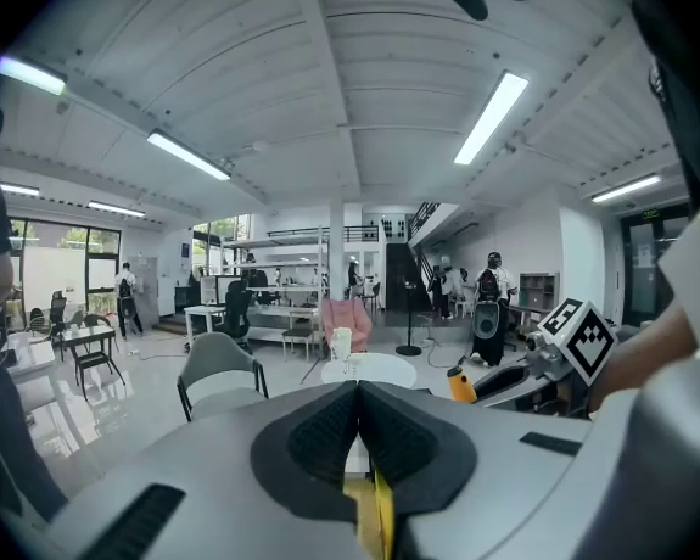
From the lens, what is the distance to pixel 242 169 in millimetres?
2478

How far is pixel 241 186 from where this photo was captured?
2.74 metres

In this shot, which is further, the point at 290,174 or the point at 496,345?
the point at 290,174

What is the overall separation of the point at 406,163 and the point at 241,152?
2329 millimetres

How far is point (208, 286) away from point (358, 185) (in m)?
2.87

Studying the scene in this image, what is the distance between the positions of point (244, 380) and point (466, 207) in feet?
15.40

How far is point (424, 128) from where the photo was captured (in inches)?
66.26

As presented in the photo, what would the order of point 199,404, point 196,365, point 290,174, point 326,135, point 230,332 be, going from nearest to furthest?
point 199,404 < point 196,365 < point 326,135 < point 230,332 < point 290,174

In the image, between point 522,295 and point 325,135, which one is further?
point 522,295

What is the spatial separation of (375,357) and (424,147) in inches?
100.59

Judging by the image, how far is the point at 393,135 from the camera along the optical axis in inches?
74.45

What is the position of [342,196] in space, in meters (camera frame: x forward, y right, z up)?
(3.214, -0.138, 1.522)

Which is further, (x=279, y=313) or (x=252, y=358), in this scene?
(x=279, y=313)

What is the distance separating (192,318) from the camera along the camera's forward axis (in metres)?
2.85

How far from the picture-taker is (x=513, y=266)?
308.0 centimetres

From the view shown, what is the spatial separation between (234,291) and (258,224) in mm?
3793

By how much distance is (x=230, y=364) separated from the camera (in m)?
1.06

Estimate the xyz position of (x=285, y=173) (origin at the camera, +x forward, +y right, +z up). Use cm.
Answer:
(272.2, -105.4, 174.5)

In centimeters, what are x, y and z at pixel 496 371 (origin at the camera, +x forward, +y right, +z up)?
(21.1, 21.8, -13.5)

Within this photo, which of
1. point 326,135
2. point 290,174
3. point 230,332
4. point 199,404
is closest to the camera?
point 199,404

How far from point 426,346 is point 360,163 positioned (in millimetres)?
3152

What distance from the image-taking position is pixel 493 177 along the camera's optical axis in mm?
2077

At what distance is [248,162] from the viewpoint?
231.5 cm
